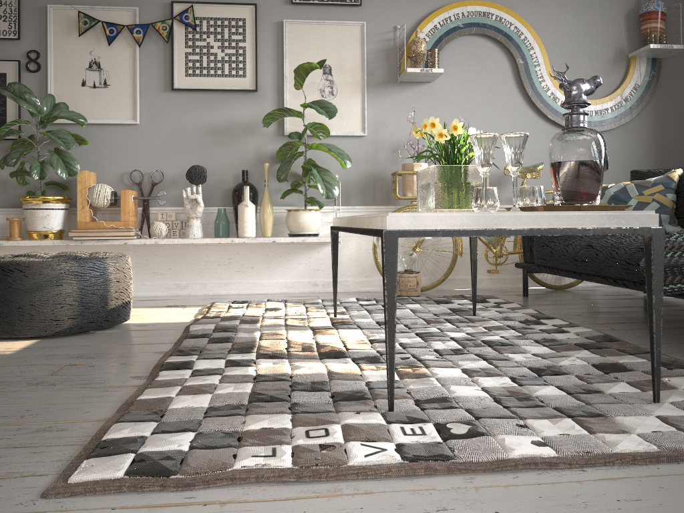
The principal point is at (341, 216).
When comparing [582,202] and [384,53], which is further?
[384,53]

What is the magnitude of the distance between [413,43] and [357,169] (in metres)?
0.95

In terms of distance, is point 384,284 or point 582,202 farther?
point 582,202

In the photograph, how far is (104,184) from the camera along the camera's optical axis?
3.99 metres

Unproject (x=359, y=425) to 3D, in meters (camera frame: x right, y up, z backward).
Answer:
(0.04, -0.47, -1.32)

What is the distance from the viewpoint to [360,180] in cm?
417

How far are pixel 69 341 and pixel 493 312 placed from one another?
196 centimetres

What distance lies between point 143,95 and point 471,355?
2.97m

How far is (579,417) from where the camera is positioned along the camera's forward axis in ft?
4.58

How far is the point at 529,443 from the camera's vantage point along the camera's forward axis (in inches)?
48.2

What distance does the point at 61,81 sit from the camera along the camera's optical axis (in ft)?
12.9

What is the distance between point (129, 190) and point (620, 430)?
3.20 metres

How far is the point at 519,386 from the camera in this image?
1.70 metres

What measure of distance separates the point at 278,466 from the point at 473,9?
3832mm

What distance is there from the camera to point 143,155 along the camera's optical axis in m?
4.02

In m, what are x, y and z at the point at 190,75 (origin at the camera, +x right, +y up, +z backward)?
(-1.04, 0.96, -4.03)

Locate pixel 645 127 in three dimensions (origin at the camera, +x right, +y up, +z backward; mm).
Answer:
(2265, 663, -4408)

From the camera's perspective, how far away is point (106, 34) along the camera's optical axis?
3943mm

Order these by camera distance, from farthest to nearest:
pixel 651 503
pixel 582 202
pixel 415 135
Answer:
1. pixel 415 135
2. pixel 582 202
3. pixel 651 503

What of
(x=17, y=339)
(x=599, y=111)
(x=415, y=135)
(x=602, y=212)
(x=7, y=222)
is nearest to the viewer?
(x=602, y=212)

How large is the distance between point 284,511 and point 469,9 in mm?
3926

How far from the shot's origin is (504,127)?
4.29m

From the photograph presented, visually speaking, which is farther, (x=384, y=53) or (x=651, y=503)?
(x=384, y=53)
